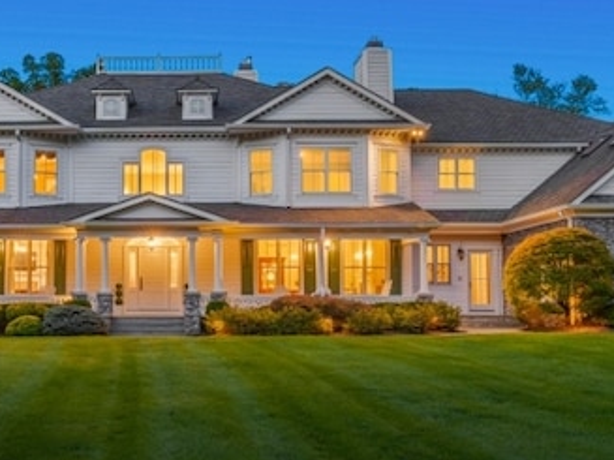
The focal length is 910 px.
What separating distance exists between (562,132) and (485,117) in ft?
8.94

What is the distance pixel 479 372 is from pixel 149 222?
576 inches

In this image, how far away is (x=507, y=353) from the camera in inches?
686

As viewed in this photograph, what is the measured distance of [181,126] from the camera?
97.7ft

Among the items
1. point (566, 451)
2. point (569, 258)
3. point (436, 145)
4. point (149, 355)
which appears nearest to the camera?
point (566, 451)

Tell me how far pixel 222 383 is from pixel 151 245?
53.6 feet

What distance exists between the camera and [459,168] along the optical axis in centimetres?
3170

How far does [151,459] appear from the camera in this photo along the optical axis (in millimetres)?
8131

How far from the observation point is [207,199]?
98.3ft

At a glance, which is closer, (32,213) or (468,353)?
(468,353)

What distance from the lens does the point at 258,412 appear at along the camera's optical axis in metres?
10.6

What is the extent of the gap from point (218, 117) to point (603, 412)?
2183 cm

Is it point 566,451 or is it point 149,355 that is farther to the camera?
point 149,355

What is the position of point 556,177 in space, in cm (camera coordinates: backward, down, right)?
(-3098, -178, 835)

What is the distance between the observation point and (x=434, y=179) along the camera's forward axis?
31.6m

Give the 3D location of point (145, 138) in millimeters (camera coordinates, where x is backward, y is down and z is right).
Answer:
(-29824, -3050, -5353)

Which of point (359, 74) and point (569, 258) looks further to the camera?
point (359, 74)

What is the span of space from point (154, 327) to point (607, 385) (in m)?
15.2

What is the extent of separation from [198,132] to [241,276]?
5050mm

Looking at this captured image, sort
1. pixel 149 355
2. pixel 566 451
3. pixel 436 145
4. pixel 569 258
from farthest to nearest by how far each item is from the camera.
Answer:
pixel 436 145
pixel 569 258
pixel 149 355
pixel 566 451

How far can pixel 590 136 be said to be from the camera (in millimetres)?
32427

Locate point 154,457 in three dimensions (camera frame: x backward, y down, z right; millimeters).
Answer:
(-8210, 2046, -1374)

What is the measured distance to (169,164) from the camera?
29974 millimetres
